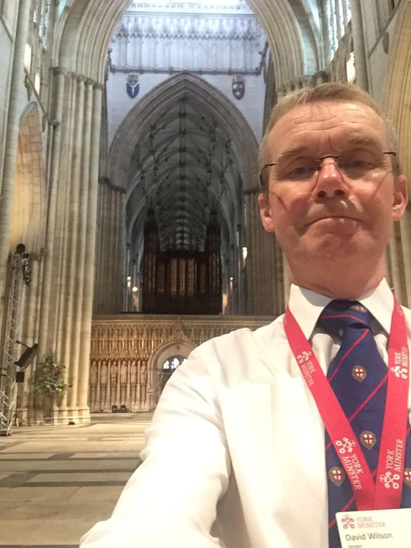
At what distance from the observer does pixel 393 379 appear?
93cm

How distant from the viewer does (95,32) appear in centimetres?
1526

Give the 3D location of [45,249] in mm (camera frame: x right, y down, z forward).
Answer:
(-4563, -708, 13258)

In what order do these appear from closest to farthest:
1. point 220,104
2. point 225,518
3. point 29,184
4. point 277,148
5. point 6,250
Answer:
point 225,518 < point 277,148 < point 6,250 < point 29,184 < point 220,104

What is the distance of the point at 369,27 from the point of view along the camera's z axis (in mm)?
11000

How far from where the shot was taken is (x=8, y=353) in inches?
416

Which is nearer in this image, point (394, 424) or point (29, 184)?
point (394, 424)

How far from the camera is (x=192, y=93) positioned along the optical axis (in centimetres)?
2575

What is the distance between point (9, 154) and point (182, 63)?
18.2m

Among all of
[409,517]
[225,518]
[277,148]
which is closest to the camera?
[409,517]

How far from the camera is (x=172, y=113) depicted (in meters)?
28.5

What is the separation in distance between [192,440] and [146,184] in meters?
34.9

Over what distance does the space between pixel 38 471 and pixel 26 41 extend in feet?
34.9

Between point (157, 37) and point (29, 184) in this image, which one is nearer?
point (29, 184)

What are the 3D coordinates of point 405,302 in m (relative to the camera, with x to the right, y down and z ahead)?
(4.11, 0.58, 9.55)

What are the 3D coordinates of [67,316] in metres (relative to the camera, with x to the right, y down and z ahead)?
(-3.99, 1.23, 13.48)

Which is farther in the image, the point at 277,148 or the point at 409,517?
the point at 277,148

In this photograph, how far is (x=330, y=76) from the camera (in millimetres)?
14766

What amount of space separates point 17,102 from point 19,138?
2.51 m

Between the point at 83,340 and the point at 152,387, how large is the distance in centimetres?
532

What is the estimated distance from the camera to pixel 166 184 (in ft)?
119

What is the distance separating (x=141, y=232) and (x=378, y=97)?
99.3 feet

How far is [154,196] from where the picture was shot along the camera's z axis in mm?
37000
